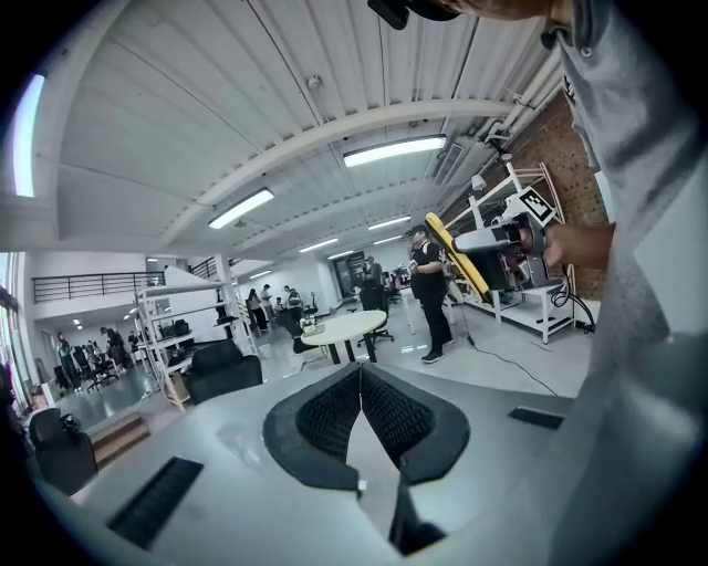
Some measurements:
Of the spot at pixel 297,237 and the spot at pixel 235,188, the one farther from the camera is the spot at pixel 297,237.
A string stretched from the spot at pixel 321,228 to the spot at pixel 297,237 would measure 71 centimeters.
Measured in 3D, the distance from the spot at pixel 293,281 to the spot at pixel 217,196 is 326 centimeters.
